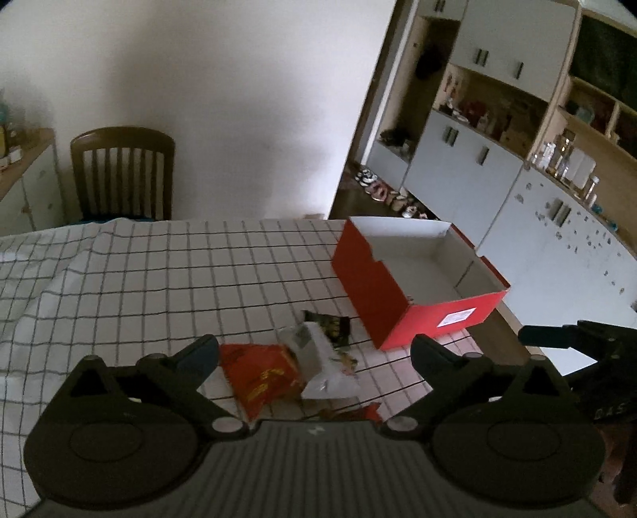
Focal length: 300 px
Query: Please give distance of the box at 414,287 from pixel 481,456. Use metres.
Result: 0.56 metres.
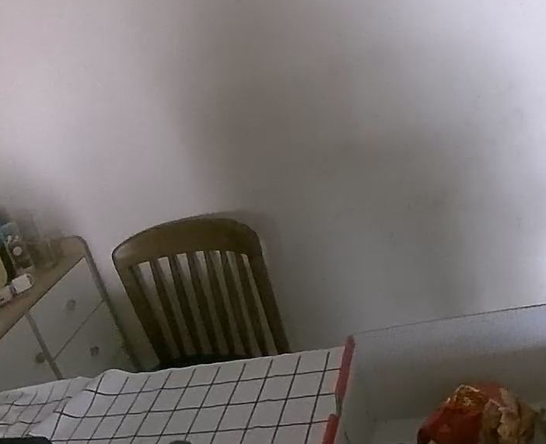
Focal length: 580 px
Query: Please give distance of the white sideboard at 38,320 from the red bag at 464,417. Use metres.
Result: 1.07 metres.
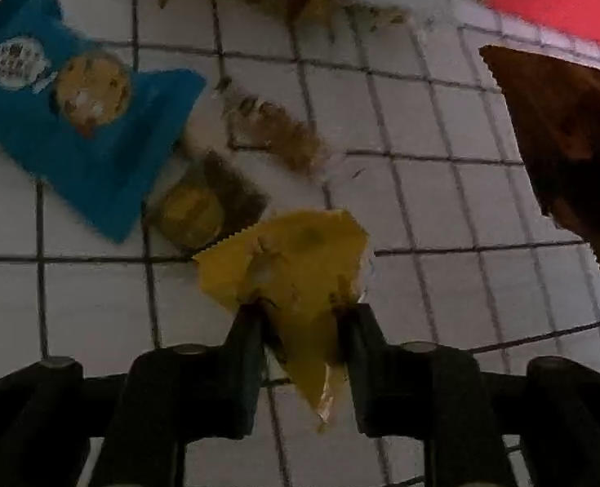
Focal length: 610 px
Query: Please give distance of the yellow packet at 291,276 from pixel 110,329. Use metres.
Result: 0.09 metres.
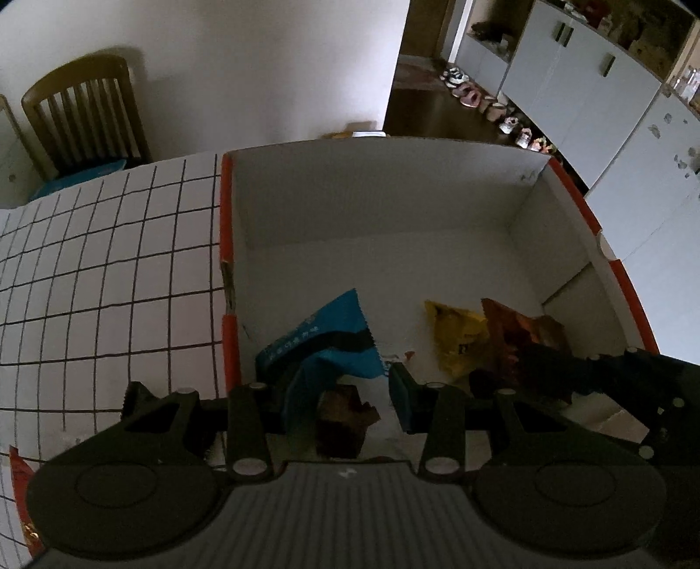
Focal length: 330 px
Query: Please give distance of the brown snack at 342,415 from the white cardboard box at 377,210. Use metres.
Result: 0.17 metres.
